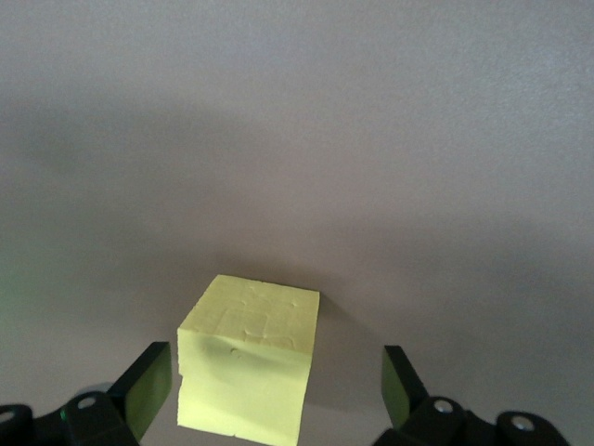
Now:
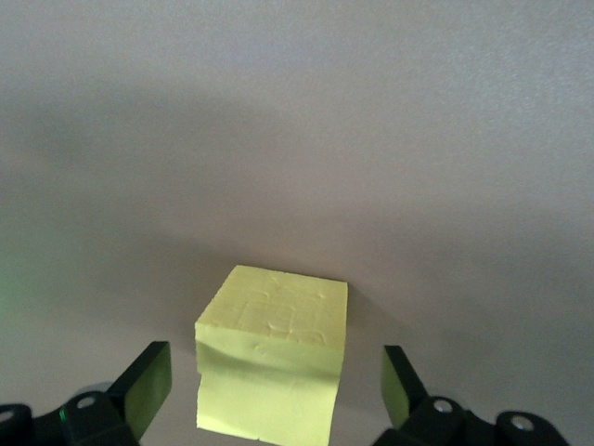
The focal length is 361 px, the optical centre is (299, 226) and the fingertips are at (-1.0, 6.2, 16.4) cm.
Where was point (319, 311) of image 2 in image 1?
[291, 318]
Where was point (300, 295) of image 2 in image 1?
[275, 303]
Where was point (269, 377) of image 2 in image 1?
[244, 379]
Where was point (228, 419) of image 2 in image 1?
[206, 417]
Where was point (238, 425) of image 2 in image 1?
[215, 422]
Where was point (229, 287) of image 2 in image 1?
[210, 295]
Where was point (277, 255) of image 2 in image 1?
[256, 266]
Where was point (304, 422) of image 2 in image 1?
[276, 420]
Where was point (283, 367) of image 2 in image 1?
[257, 369]
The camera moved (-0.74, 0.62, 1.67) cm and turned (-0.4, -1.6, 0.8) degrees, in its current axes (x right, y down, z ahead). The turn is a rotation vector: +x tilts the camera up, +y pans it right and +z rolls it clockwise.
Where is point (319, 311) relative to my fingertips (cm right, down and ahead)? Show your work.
Same point in image 1: (291, 318)
Lens distortion: small
Corrected for the turn = (291, 318) rotated by (0.4, 1.6, -0.8) degrees = (302, 315)
Shift in x = 302 − 319 = -17 px
Pixels from centre = 302 − 299 = 3 px
Depth = (focal length × move right − pixels from centre × move ahead) / shift = (361 × (-0.74) − 3 × 1.67) / (-17) = (-267.14 − 5.01) / (-17) = -272.15 / (-17) = 16.0 cm
Right of the camera = (x − centre x) × depth / focal length = (319 − 299) × 16.0 / 361 = 0.9 cm
Down from the camera = (y − centre y) × depth / focal length = (311 − 226) × 16.0 / 361 = 3.8 cm
Offset = (right, down, depth) − fingertips = (0.9, 3.8, 16.0) − (-1.0, 6.2, 16.4) = (1.9, -2.4, -0.4) cm
Would the fingertips close on that exact spot? no
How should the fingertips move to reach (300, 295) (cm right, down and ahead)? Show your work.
Same point in image 1: (275, 303)
Lens distortion: small
Corrected for the turn = (275, 303) rotated by (0.4, 1.6, -0.8) degrees = (286, 301)
Shift in x = 286 − 300 = -14 px
Pixels from centre = 286 − 299 = -13 px
Depth = (focal length × move right − pixels from centre × move ahead) / shift = (361 × (-0.74) − (-13) × 1.67) / (-14) = (-267.14 − (-21.71)) / (-14) = -245.43 / (-14) = 17.5 cm
Right of the camera = (x − centre x) × depth / focal length = (300 − 299) × 17.5 / 361 = 0.0 cm
Down from the camera = (y − centre y) × depth / focal length = (295 − 226) × 17.5 / 361 = 3.3 cm
Offset = (right, down, depth) − fingertips = (0.0, 3.3, 17.5) − (-1.0, 6.2, 16.4) = (1.0, -2.9, 1.1) cm
Would the fingertips close on that exact spot? no
